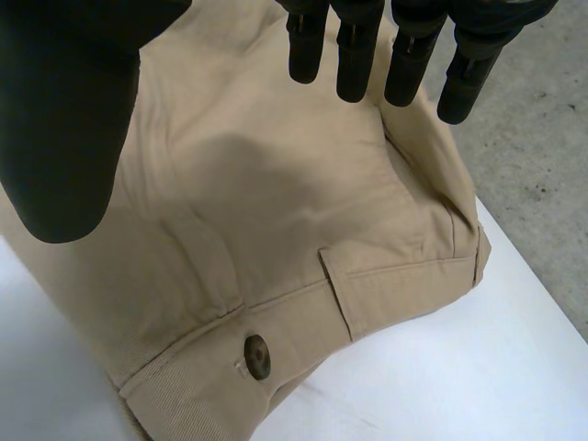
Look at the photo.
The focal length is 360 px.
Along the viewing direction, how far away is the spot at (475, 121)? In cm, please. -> 58.2 cm.
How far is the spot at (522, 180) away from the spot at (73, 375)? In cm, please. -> 61.0 cm.
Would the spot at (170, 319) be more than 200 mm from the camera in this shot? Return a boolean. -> False
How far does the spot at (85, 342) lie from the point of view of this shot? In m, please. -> 0.138 m.
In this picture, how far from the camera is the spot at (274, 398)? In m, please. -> 0.170 m.
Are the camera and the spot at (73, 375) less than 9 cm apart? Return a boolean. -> False
